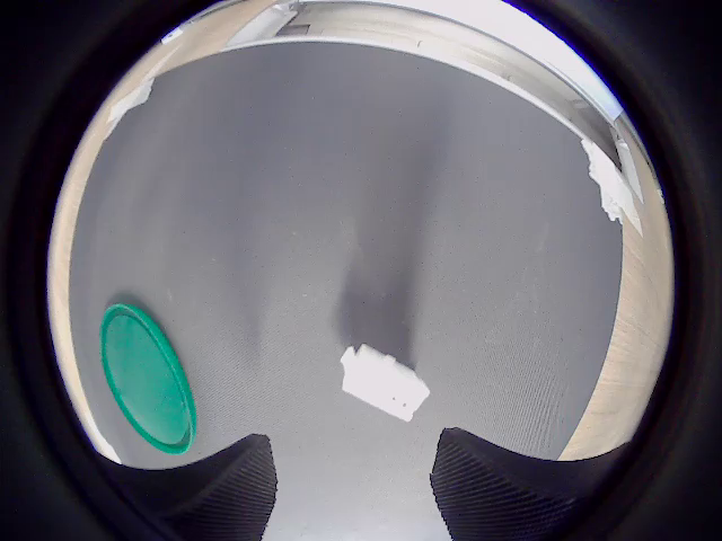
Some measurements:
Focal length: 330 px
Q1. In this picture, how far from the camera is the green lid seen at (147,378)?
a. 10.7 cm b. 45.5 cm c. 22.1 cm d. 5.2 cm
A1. a

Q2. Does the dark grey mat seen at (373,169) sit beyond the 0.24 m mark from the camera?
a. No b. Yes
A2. a

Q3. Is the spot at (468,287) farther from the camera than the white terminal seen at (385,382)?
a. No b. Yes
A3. b

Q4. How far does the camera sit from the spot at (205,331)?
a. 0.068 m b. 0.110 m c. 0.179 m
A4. b

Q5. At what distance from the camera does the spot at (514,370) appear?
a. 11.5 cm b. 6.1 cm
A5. a

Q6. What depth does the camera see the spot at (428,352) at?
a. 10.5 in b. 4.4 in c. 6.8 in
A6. b

